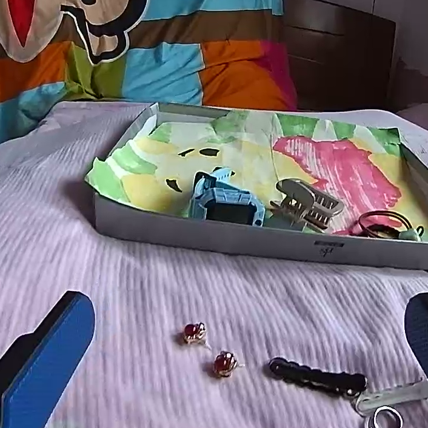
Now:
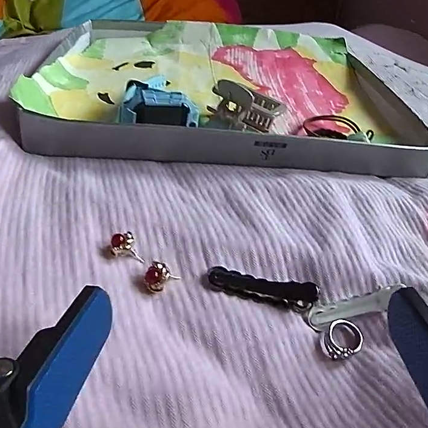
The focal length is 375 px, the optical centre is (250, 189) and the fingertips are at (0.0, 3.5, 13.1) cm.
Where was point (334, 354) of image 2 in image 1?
out of view
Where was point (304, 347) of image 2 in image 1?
out of view
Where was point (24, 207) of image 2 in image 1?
[102, 291]
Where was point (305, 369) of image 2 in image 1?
out of view
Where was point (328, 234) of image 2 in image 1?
[379, 330]
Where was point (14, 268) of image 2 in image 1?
[95, 348]
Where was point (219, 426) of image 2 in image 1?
out of view
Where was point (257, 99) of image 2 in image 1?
[317, 198]
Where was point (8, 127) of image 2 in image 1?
[82, 208]
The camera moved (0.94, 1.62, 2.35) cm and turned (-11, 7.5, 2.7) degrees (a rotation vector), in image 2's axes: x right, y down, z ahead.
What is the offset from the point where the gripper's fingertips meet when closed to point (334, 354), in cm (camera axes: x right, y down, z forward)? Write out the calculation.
Match in image 1: out of view, so can't triangulate
Depth ≈ 16.3 cm
Right of the camera ≈ 4.0 cm
Down from the camera ≈ 7.9 cm
Offset = (right, down, depth) − fingertips = (4.0, 7.9, 16.3) − (0.0, 3.5, 13.1) = (4.0, 4.4, 3.2) cm
Would the fingertips close on that exact spot? no
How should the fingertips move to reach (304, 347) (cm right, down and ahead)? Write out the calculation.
Match in image 1: out of view, so can't triangulate
Depth ≈ 16.2 cm
Right of the camera ≈ 2.5 cm
Down from the camera ≈ 7.4 cm
Offset = (right, down, depth) − fingertips = (2.5, 7.4, 16.2) − (0.0, 3.5, 13.1) = (2.5, 3.9, 3.1) cm
Would the fingertips close on that exact spot? no
